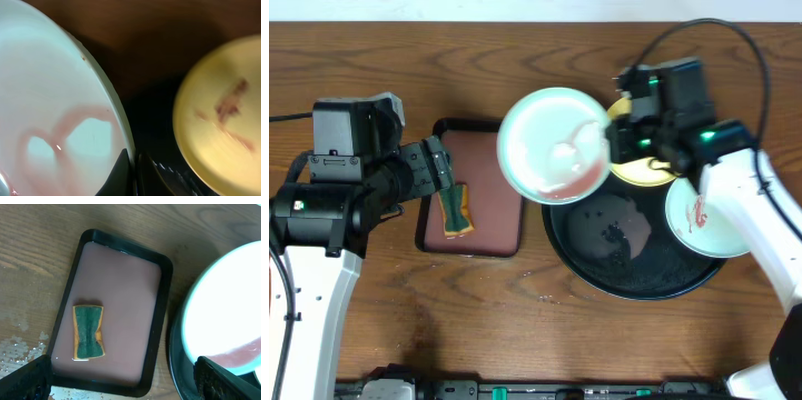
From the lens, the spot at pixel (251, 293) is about twenty-six centimetres away.
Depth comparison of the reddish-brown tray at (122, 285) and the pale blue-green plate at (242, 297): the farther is the reddish-brown tray.
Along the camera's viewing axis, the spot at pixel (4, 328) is twenty-eight centimetres out.
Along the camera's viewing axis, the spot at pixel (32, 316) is thirty centimetres out.
